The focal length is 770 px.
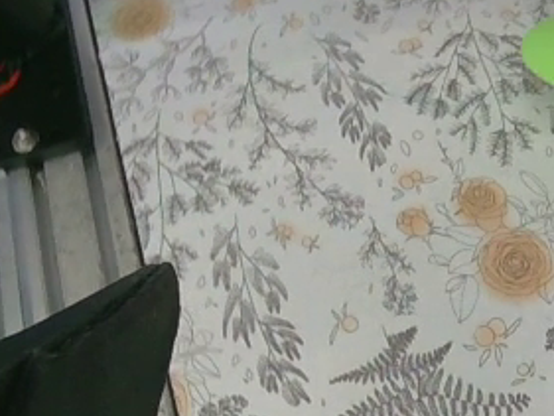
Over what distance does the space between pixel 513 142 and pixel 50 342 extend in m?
0.36

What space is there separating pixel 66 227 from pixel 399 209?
0.18 meters

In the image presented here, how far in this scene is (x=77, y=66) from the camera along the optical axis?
498 mm

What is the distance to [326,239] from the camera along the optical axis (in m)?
0.41

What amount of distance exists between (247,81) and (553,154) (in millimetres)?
188

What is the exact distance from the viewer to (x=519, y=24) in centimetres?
46.9

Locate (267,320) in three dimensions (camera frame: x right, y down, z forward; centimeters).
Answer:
(-0.4, 5.6, 39.5)

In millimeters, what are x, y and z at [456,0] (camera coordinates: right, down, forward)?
(116, -135, 486)

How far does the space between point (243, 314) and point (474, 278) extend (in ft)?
0.39

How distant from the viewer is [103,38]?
51.3cm

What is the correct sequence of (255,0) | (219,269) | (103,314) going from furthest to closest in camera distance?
(255,0), (219,269), (103,314)

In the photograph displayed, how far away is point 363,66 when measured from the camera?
1.542ft

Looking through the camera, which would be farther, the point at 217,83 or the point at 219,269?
the point at 217,83

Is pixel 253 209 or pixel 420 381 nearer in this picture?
pixel 420 381

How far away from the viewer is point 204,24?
19.97 inches

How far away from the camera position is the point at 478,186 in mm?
414

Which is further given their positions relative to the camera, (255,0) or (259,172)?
(255,0)

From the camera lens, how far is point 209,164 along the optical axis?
449 millimetres

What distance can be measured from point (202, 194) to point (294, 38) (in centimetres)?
12.2

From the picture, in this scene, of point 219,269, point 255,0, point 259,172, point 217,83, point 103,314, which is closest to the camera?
point 103,314

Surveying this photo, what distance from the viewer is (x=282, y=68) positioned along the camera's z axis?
0.48 m

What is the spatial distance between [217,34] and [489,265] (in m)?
0.23

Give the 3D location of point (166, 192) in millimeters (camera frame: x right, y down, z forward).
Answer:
(-60, -9, 444)
